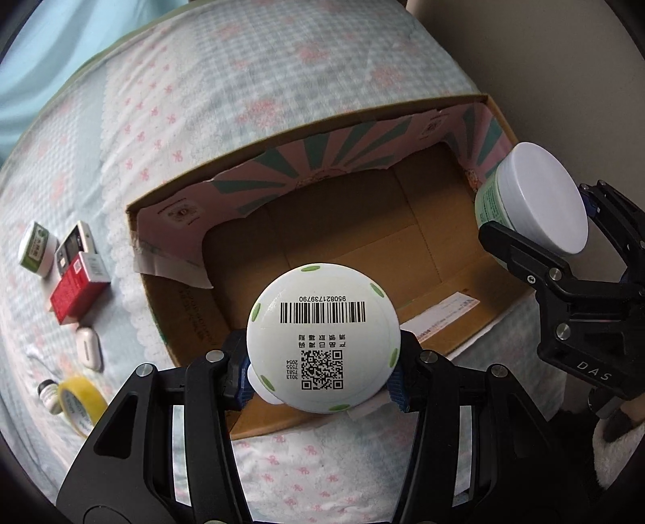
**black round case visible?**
Nope

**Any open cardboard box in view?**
Yep

